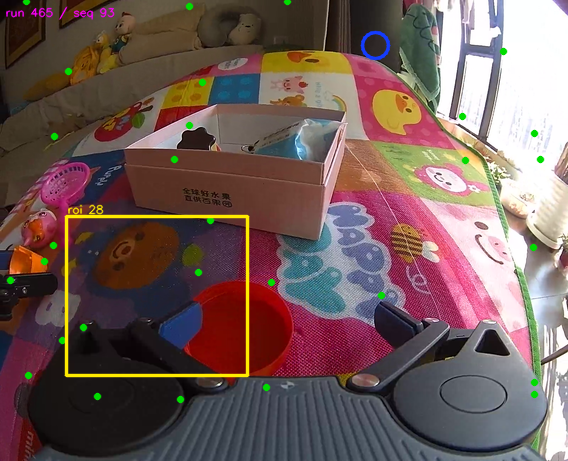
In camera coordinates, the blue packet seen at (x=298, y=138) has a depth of 22 centimetres.
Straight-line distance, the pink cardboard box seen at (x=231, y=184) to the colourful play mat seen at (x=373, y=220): 13 centimetres.
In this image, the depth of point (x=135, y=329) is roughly 8 centimetres.
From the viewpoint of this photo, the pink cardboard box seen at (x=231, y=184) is 20 centimetres away.
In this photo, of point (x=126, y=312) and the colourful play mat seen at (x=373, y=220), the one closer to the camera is point (x=126, y=312).
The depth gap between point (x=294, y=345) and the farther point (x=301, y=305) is 3 centimetres.
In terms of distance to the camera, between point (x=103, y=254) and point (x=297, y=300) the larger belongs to point (x=103, y=254).
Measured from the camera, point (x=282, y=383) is 6 centimetres away.
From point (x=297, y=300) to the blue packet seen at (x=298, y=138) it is 14 centimetres.
